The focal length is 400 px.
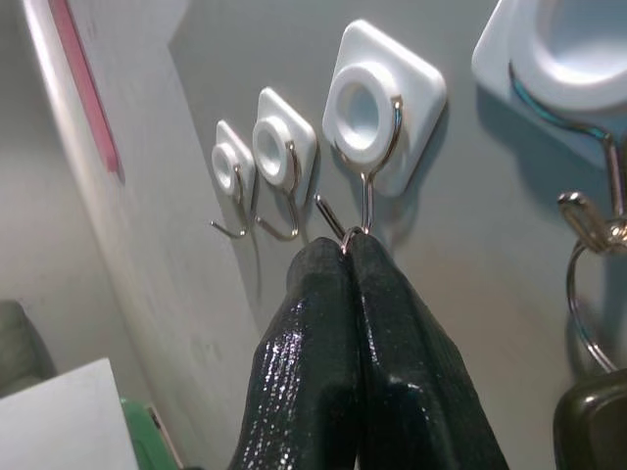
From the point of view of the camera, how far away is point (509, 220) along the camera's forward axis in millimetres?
90

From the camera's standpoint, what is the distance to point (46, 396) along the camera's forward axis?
2.929ft

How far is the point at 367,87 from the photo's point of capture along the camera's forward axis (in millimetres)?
107

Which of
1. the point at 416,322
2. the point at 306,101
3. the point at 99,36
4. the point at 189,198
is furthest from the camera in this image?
the point at 99,36

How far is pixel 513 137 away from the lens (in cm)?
8.4

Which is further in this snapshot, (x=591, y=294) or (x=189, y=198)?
(x=189, y=198)

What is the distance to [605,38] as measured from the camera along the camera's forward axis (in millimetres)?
63

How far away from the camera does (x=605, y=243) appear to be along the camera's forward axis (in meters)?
0.069

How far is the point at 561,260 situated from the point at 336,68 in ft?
0.261

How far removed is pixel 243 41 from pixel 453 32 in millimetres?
105

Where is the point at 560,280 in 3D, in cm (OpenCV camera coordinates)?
(5.2, 1.1, 8.4)

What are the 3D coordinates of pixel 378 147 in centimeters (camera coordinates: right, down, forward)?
(1.8, -2.3, 11.2)

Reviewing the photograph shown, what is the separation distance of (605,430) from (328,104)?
4.10 inches

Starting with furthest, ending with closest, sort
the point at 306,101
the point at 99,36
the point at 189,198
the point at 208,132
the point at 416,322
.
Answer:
the point at 99,36 → the point at 189,198 → the point at 208,132 → the point at 306,101 → the point at 416,322

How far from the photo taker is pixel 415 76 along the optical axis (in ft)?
0.323

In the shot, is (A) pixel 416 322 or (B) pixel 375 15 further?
(B) pixel 375 15

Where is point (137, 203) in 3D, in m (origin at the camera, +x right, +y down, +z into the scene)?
(-0.229, -0.033, 0.520)

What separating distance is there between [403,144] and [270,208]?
101 mm

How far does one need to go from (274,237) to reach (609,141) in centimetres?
15.5

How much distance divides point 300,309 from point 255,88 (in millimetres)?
129

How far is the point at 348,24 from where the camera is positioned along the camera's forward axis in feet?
0.378

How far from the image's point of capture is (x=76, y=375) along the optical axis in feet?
2.965

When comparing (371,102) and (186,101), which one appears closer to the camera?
(371,102)
